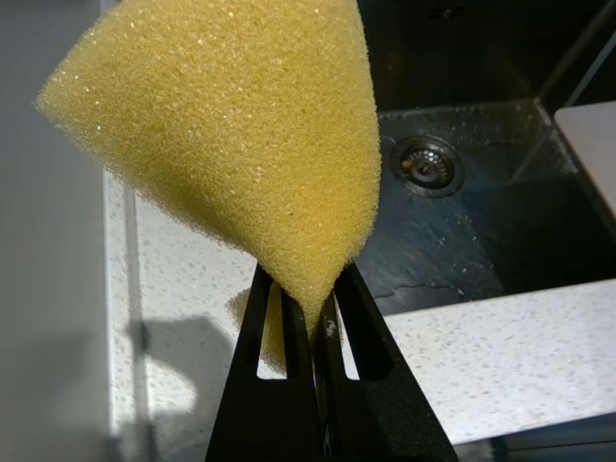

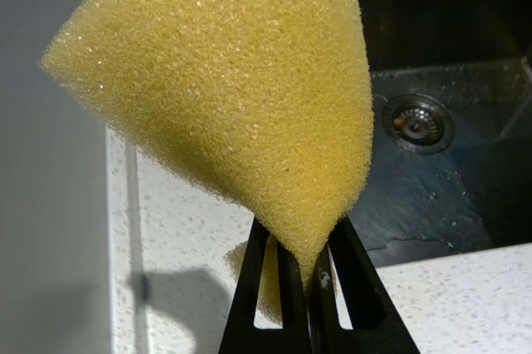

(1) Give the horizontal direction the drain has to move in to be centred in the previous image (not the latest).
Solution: left
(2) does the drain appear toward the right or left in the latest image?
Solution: right
